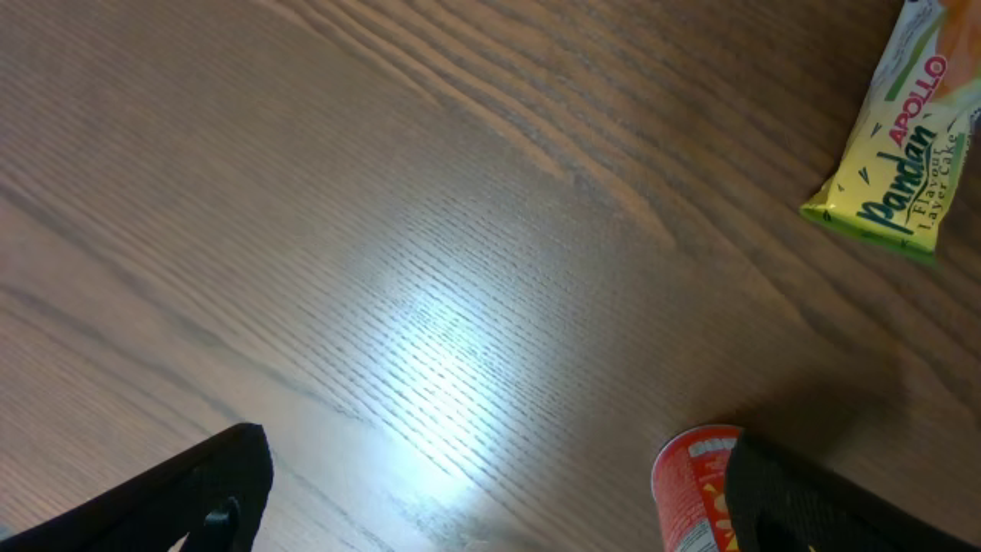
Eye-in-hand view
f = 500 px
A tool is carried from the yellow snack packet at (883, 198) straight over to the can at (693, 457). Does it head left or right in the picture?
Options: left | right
left
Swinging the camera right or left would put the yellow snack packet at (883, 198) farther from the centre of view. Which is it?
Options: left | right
left
